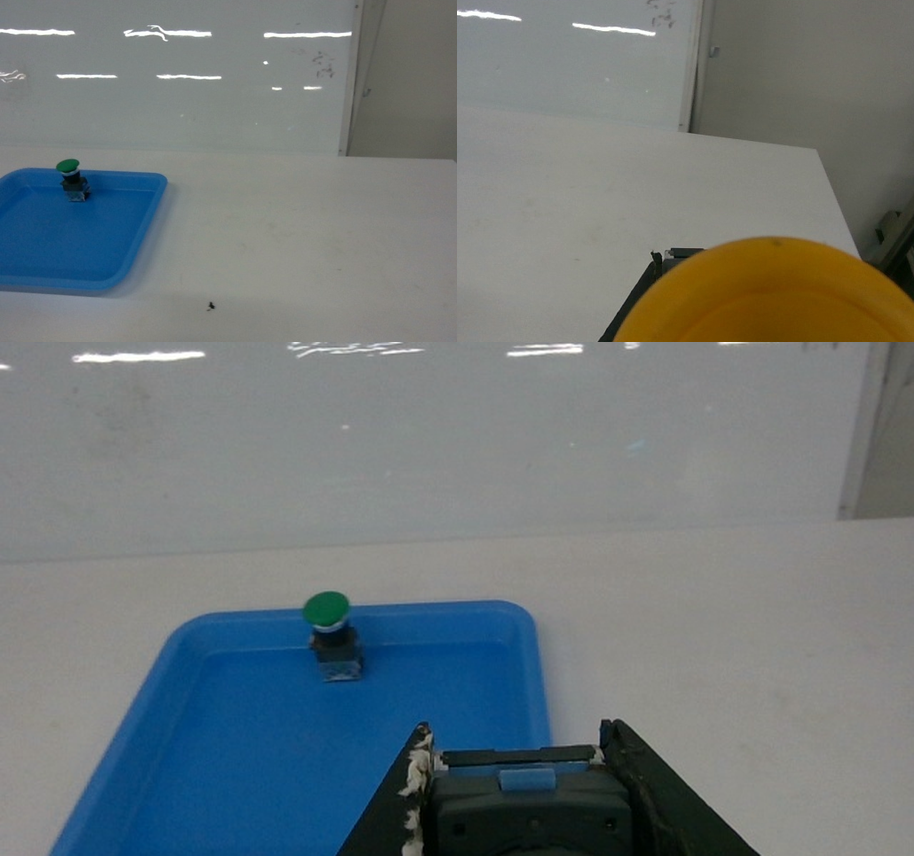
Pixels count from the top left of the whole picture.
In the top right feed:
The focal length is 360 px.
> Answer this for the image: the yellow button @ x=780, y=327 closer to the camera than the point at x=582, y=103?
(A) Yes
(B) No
(A) Yes
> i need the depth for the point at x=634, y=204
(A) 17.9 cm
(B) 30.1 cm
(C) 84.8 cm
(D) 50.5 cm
(D) 50.5 cm
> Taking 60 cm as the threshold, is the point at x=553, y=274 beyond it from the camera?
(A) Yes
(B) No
(B) No
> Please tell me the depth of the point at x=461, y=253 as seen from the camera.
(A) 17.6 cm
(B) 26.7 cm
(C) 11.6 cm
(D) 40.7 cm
(D) 40.7 cm
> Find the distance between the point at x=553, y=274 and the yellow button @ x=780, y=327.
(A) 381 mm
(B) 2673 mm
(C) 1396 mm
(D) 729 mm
(A) 381 mm
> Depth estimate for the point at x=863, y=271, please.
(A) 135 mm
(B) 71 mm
(B) 71 mm
